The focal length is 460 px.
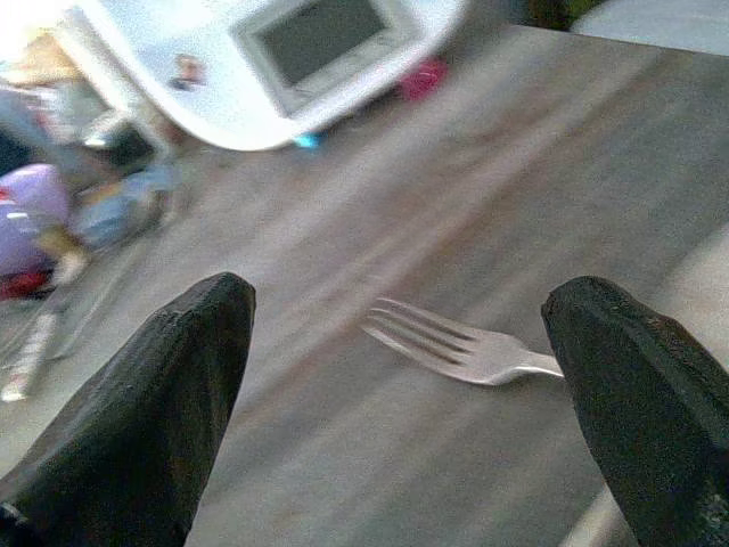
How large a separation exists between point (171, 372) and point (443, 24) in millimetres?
351

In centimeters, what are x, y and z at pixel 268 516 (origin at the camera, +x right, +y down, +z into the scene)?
(-3.3, 9.6, 17.0)

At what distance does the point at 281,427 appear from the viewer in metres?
0.20

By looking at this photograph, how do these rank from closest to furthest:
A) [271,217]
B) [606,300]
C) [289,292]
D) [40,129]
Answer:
1. [606,300]
2. [289,292]
3. [271,217]
4. [40,129]

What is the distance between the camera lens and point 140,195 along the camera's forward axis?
44.6 centimetres

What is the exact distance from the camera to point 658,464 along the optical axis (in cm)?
6.5

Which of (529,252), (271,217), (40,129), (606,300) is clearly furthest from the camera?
(40,129)

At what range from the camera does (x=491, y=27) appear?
37.4 centimetres

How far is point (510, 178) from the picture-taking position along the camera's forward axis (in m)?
0.24

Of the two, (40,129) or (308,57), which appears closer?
(308,57)

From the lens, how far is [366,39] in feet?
1.14

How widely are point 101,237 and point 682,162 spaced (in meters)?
0.45

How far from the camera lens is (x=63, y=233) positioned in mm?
435

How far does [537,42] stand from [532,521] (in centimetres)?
31.2

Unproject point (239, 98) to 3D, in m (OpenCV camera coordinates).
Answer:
(-0.091, -0.126, 0.355)

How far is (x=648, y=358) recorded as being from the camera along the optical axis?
2.66 inches

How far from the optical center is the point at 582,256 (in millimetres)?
185

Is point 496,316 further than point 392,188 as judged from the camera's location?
No

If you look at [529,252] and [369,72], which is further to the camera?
[369,72]

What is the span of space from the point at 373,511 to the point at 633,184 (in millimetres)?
172

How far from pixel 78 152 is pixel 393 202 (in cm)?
45.0

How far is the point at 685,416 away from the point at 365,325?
0.523 feet

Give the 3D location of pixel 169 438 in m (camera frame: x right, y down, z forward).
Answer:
(-0.026, 0.025, 0.064)
